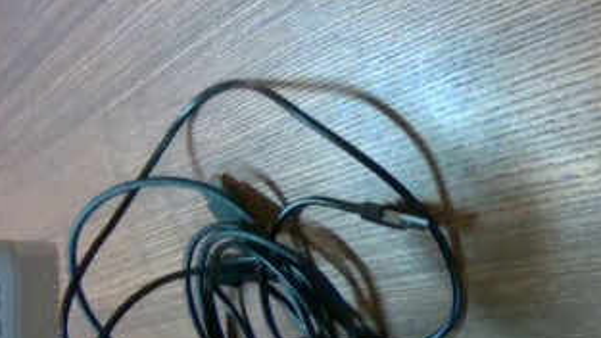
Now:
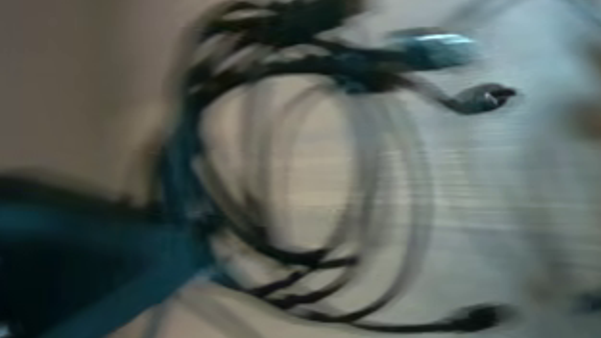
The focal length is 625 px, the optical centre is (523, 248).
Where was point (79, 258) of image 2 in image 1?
moved
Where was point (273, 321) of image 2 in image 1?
out of view
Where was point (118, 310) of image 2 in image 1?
moved
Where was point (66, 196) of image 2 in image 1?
moved
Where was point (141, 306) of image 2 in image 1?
moved
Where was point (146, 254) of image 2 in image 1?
moved
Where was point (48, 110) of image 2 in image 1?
out of view
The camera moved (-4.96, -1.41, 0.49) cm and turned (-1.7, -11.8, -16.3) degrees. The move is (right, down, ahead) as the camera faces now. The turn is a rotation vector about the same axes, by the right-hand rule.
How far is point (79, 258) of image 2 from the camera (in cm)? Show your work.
Match in image 1: it moved, so can't triangulate
Depth: about 17.3 cm
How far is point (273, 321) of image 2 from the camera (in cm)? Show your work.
Match in image 1: out of view, so can't triangulate
Depth: about 48.7 cm
